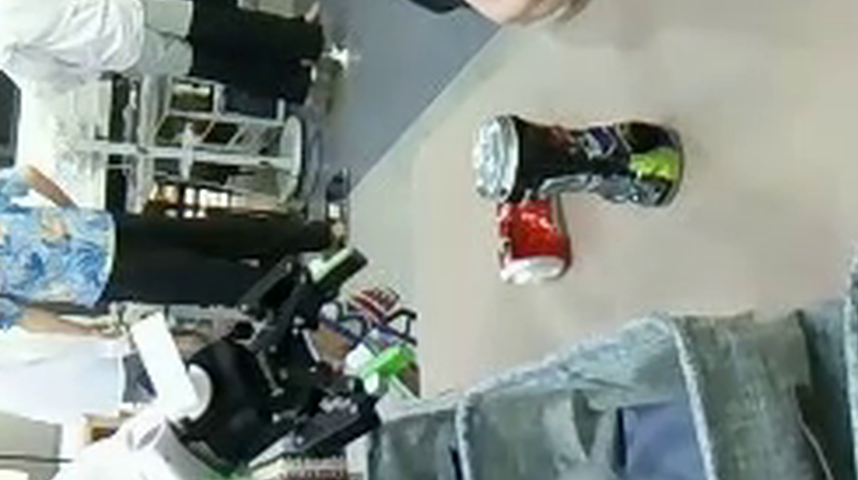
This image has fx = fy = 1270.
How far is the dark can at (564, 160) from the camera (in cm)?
85.7
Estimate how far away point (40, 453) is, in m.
5.346
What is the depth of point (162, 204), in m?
4.725
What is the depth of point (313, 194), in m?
4.711
